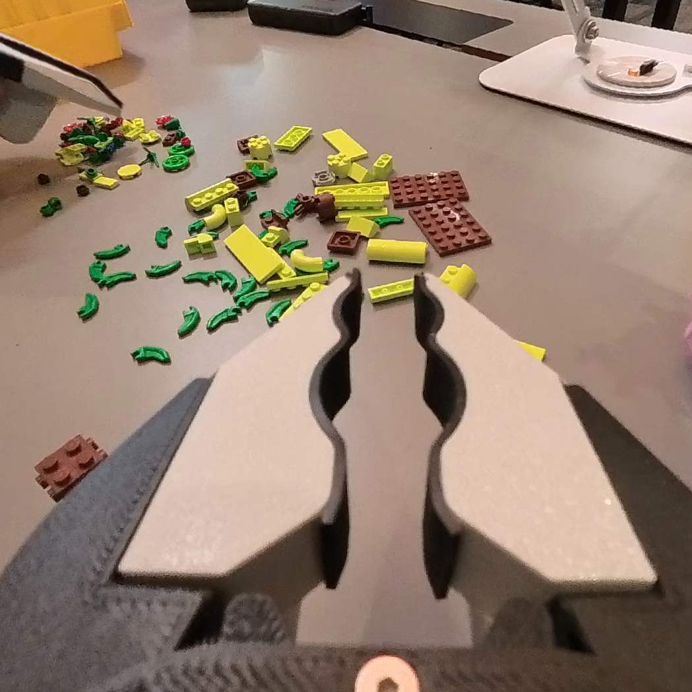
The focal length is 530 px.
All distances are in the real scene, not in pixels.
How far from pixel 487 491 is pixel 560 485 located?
0.034 feet

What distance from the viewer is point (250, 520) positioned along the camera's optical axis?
72 mm

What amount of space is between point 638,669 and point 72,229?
369 millimetres

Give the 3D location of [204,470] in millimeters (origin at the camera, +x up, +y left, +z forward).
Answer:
(-18, 20, 80)

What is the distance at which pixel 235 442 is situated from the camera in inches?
3.31

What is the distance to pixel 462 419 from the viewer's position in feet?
0.280

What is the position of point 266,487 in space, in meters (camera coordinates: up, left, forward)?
(-0.020, 0.011, 0.076)

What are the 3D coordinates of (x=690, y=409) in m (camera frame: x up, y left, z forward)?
(-0.026, -0.139, 0.204)

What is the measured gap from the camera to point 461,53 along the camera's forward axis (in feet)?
1.740

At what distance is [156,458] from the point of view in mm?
82

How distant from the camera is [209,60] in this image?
0.555 metres

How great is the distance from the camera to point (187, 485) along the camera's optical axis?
0.078m

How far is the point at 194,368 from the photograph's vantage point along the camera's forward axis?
0.251 meters

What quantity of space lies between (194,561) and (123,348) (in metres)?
0.217

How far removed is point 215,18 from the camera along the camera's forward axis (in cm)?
66.8
